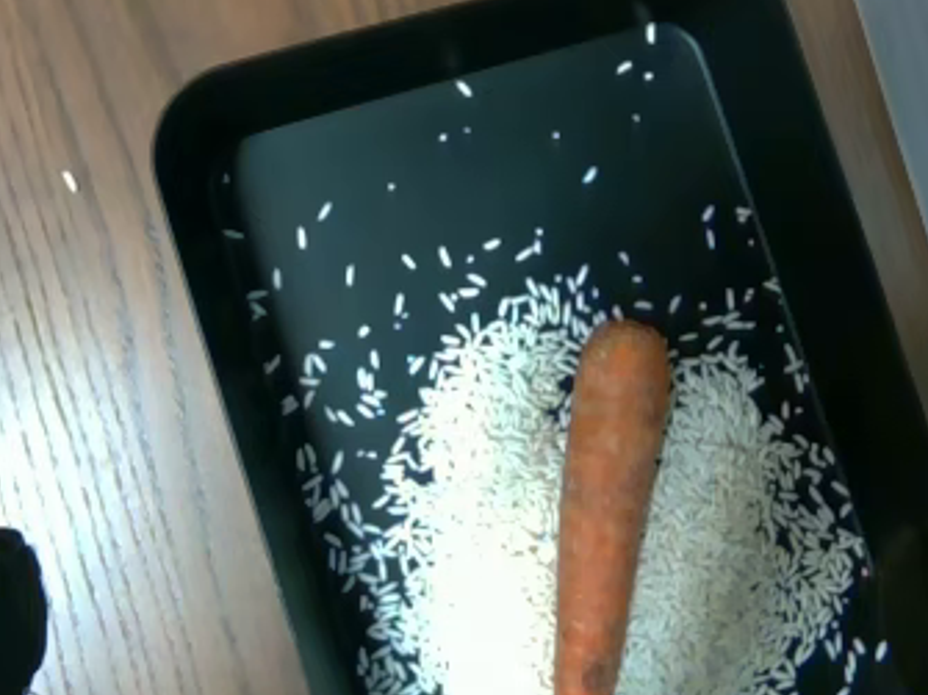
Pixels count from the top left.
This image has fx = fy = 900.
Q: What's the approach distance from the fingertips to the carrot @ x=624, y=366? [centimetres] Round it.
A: Around 15 cm to go.
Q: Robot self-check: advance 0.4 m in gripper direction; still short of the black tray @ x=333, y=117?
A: No.
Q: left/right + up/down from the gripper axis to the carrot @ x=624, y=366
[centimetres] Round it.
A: You'd move 5 cm right and 7 cm down.
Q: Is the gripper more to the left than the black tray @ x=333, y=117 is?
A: No.
